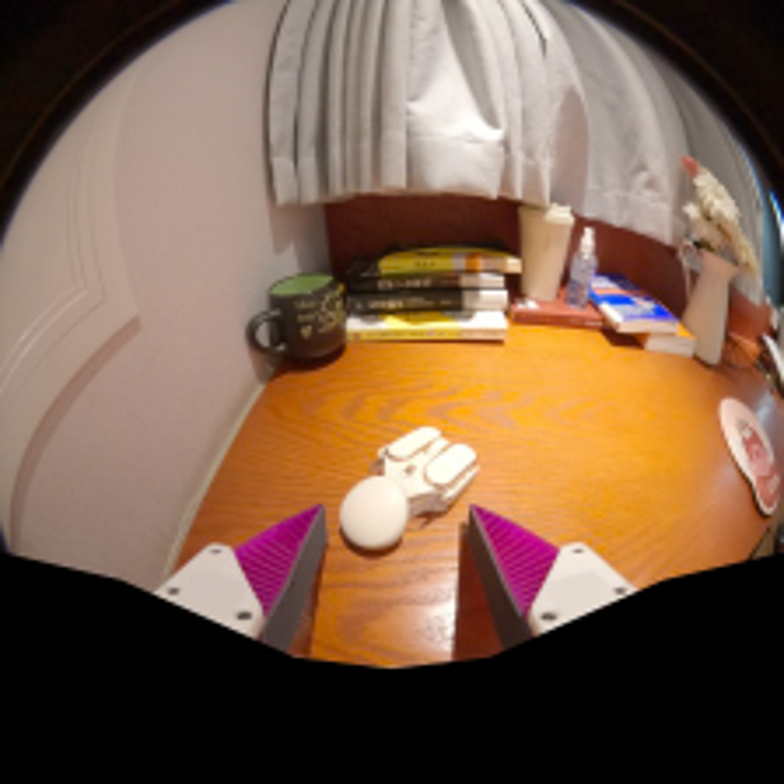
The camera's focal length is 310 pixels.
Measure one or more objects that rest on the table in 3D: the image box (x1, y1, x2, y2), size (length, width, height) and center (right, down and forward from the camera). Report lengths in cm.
- white plastic device: [340, 427, 480, 550], [10.4, 6.4, 3.4], [0.8, 6.6, 20.9] cm

